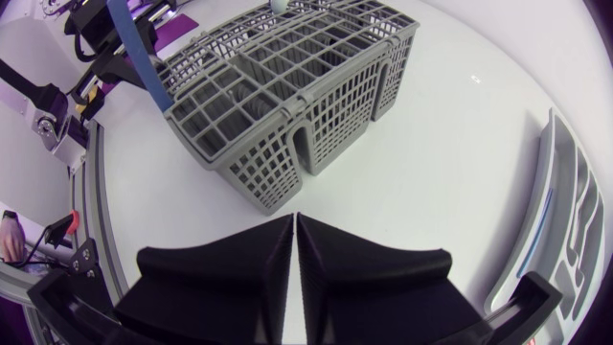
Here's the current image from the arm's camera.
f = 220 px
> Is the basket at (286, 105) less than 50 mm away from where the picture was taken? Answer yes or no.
no
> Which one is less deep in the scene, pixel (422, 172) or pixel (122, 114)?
pixel (422, 172)
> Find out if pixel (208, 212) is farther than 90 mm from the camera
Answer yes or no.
yes
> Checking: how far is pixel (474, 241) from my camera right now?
162 mm
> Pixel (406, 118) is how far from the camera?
243 mm
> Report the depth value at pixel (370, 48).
130 mm
